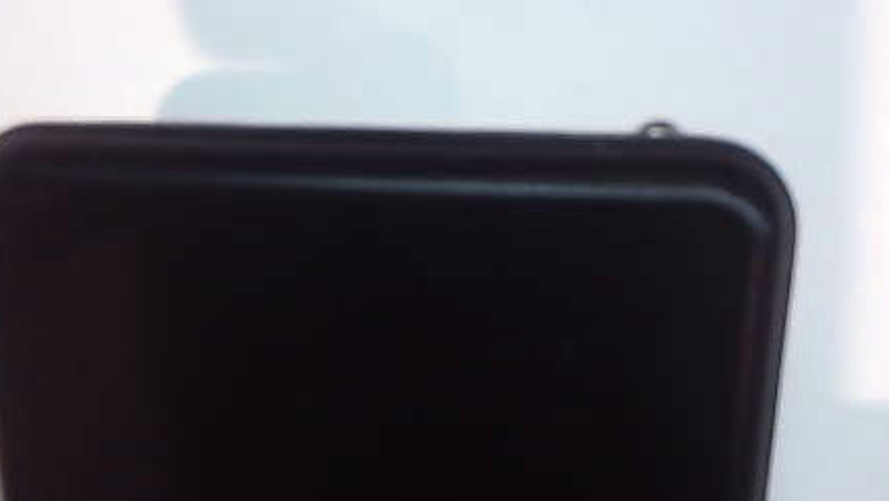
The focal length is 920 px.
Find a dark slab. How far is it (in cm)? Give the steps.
Position in the image: (381, 463)
Edges: (3, 485), (765, 485)
Size in the image = 765 - 3 = 762 px
Physical size ~ 6.5 cm
Depth = focal length * physical size / size in the image = 920 * 6.5 / 762 = 7.8 cm
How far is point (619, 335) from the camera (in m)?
0.072
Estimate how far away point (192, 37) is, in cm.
11.3
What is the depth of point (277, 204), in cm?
7.2
